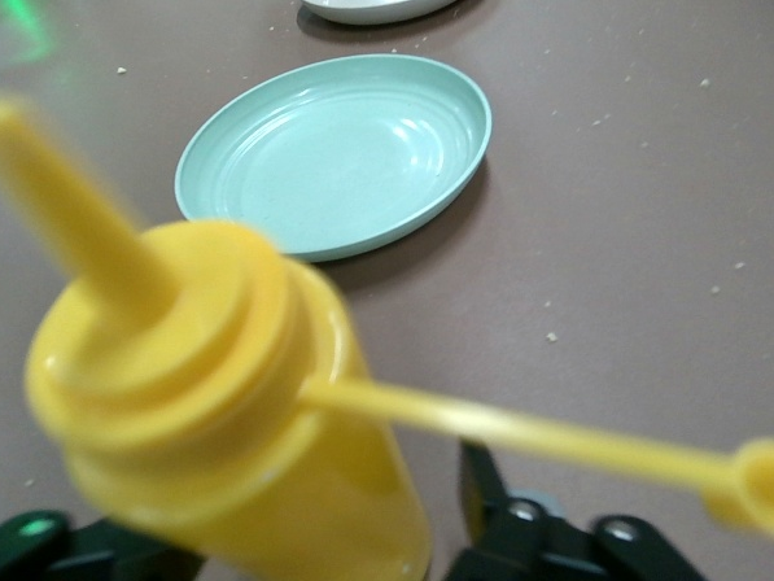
Is the mint-green plate @ <340, 153> at a smaller or larger distance from the camera than the yellow sauce bottle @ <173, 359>? Say closer or farther.
farther

Does steering the gripper right carry it away from the mint-green plate @ <340, 153>?
yes

vertically in the picture, does the yellow sauce bottle go down or up to reach the mint-green plate @ <340, 153>?
up

Which side of the image should the yellow sauce bottle move toward to become horizontally centred?
right

